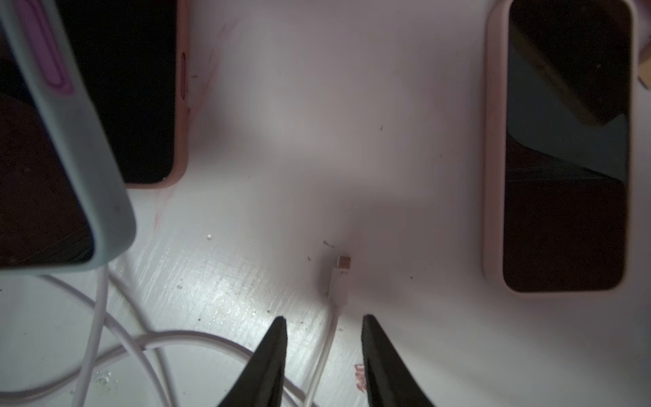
Figure out whether the point at (436,299) or the held phone at (70,147) is nearer the camera.

held phone at (70,147)

Could you estimate how far the point at (189,93) is from the camera? [cm] Round it. Number only.

12

How much distance separates the camera from the point at (393,149)? [cm] Round it. Number only.

12

How much distance separates the camera from the point at (501,141)? [cm] Round it. Number only.

12

What distance separates the point at (193,149) from the camera? [cm] Round it. Number only.

12

Report the point-to-point distance between the held phone at (70,147) and the point at (189,93). [cm] Round it. Number only.

7

Along the viewing direction, how far away is the point at (574,297)? [cm] Round it. Number only.

14

So how far away from us is the point at (445,247) in this picture? [cm] Round it. Number only.

13

